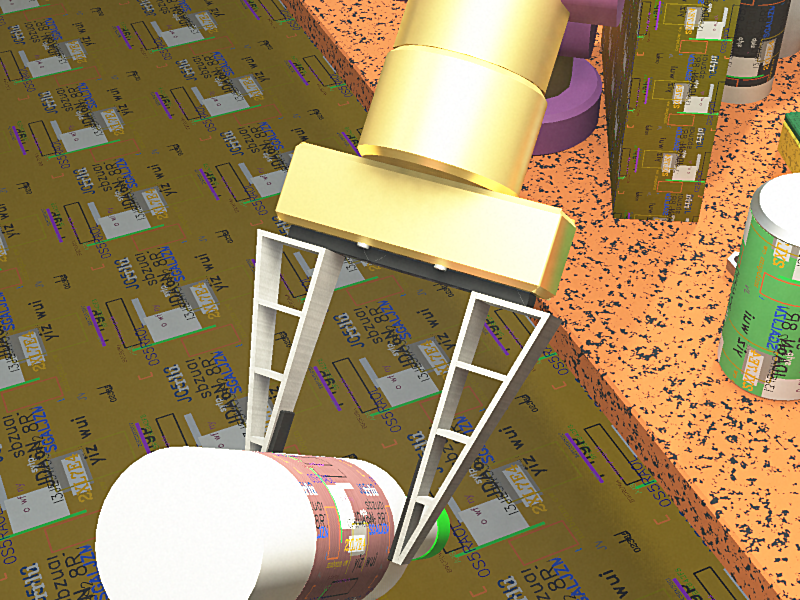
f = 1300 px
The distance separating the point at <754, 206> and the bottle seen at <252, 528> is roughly 0.404 metres.
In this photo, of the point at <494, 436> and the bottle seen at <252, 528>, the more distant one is the point at <494, 436>.
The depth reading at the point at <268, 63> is 2.655 metres.
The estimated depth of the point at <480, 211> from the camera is 0.499 metres.
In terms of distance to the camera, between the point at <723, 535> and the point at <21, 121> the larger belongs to the point at <21, 121>.
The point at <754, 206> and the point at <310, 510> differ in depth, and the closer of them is the point at <310, 510>.
